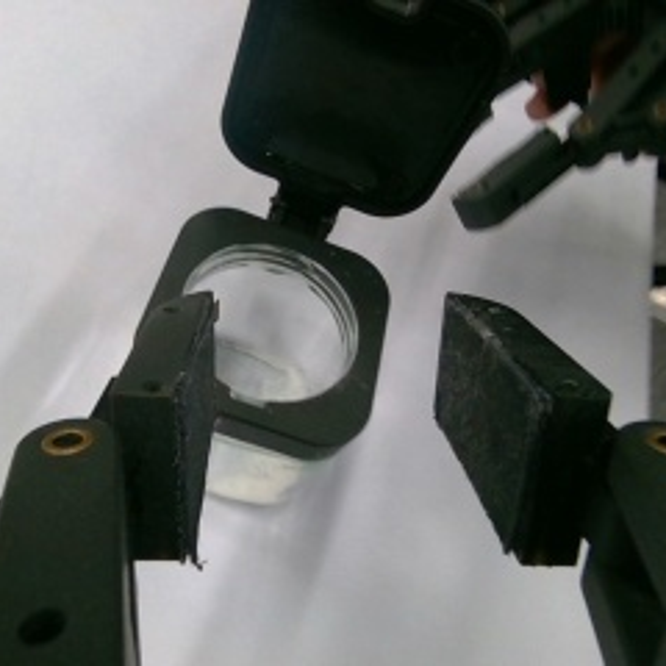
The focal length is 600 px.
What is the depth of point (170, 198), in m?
0.305
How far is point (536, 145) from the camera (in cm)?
20.1
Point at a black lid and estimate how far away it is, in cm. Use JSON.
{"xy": [362, 87], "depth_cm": 17.4}
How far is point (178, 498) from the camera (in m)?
0.079
